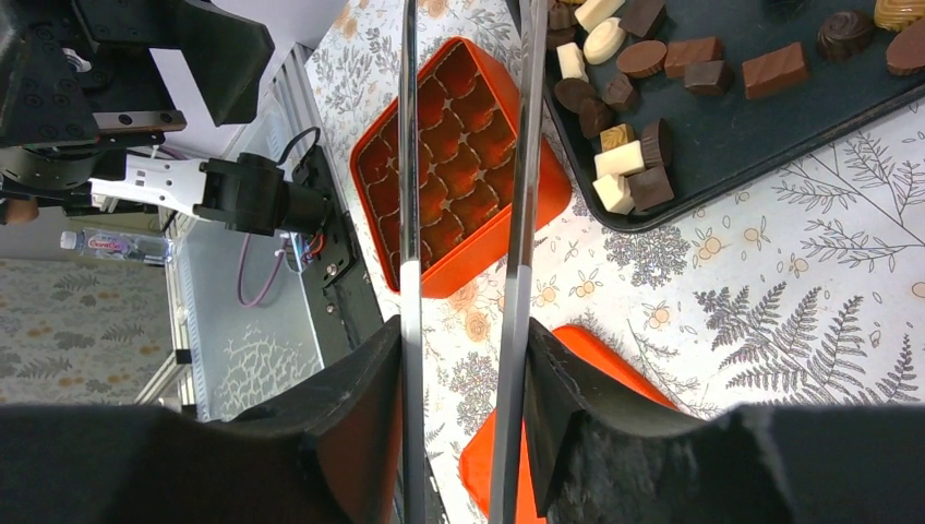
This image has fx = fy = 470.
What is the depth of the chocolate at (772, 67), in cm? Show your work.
Physical size: about 2.4 cm
Edge pixels: (767, 54), (780, 89)
Apparent size = sqrt((780 - 767)^2 + (89 - 54)^2) = 37 px
Distance from the camera = focal length * physical size / apparent size = 470 * 2.4 / 37 = 30.5 cm
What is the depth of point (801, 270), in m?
0.289
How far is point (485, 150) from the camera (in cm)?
42.1
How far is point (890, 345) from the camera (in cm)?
25.9
